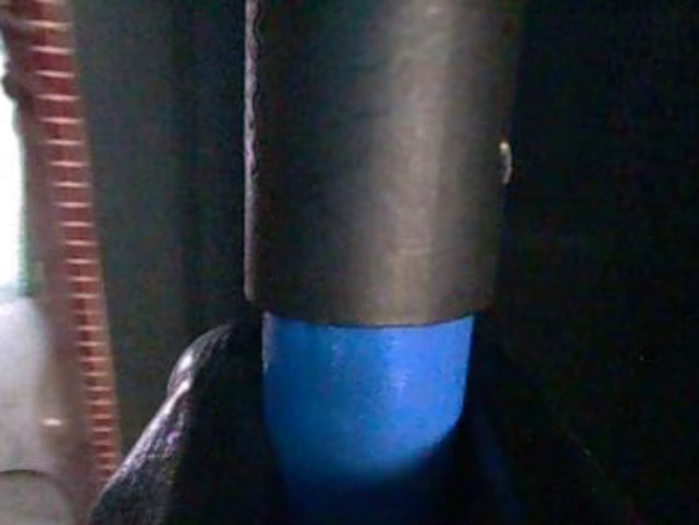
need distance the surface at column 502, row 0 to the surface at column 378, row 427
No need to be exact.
0.04 m
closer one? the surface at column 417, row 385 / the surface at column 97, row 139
The surface at column 417, row 385
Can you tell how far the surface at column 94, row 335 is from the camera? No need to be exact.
0.68 m
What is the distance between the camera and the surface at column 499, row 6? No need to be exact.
0.06 m
